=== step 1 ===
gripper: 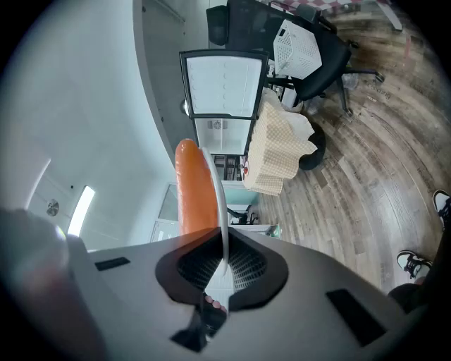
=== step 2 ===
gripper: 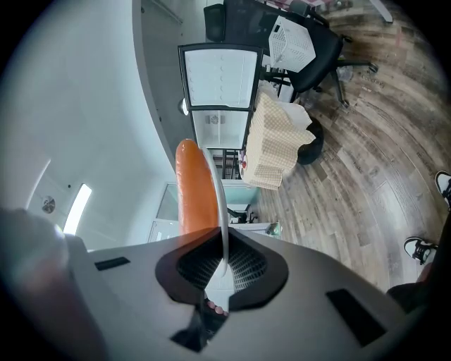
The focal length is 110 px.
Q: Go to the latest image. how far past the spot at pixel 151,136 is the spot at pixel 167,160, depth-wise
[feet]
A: roughly 1.5 ft
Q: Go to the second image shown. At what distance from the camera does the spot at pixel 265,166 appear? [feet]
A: roughly 2.2 ft
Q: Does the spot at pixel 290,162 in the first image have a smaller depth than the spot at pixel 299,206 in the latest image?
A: yes
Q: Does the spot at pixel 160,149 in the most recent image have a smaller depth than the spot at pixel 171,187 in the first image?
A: yes
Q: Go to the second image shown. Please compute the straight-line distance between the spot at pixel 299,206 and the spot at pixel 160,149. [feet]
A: roughly 7.8 ft
